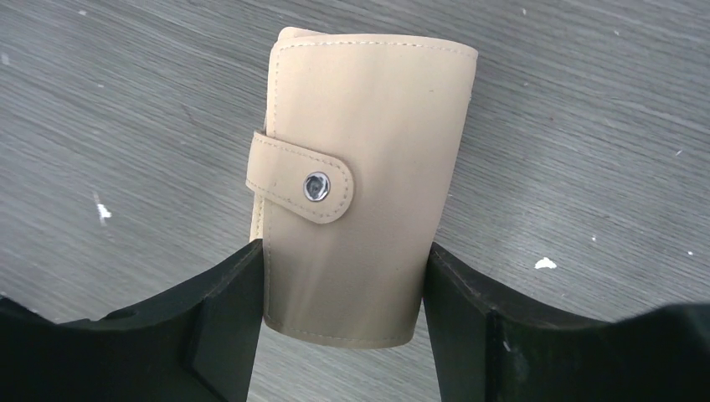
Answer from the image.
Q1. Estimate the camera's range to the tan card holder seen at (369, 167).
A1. Around 5in

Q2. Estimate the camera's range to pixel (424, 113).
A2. Around 5in

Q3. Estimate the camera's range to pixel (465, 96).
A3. Around 5in

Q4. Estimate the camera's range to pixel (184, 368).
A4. Around 3in

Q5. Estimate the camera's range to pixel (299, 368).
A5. Around 9in

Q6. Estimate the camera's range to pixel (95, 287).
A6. Around 10in

